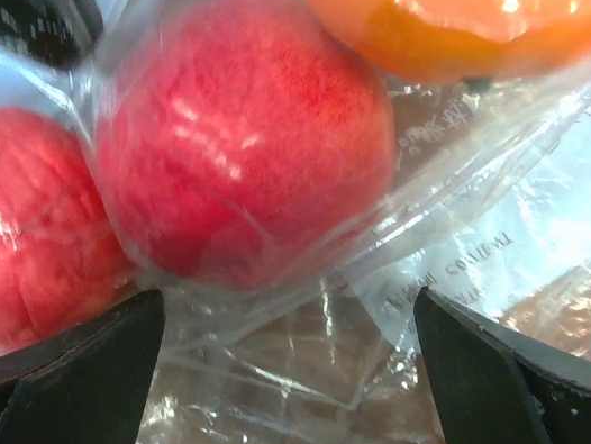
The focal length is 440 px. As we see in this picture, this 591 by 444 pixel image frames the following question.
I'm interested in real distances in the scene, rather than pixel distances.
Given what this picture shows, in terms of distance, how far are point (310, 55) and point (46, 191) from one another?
0.073m

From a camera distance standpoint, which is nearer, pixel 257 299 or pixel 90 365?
pixel 90 365

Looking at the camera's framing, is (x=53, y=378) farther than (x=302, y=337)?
No

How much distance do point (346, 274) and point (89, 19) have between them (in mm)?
104

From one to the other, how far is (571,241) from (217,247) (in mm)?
115

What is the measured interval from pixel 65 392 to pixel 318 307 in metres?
0.089

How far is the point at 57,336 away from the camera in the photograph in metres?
0.098

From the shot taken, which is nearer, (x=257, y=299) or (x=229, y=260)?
(x=229, y=260)

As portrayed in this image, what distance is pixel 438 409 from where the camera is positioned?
125 mm

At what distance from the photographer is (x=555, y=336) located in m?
0.143

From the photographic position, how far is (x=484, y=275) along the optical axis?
14.7cm

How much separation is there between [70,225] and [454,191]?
11.6cm

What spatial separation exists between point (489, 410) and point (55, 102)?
17.4 centimetres

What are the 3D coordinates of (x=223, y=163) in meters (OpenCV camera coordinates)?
(-0.015, -0.012, 0.095)

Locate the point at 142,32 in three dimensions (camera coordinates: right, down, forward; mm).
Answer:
(-57, -71, 168)

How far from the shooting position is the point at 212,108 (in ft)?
0.335

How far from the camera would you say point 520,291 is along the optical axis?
14.5 centimetres

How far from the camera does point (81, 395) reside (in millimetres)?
90

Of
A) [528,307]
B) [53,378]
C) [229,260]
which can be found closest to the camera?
[53,378]

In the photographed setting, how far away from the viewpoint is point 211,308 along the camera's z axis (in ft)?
0.507

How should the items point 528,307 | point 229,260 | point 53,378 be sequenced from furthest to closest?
1. point 528,307
2. point 229,260
3. point 53,378

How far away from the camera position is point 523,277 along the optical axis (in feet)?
0.476

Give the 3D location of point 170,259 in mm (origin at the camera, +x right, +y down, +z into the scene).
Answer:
(-31, 9, 110)
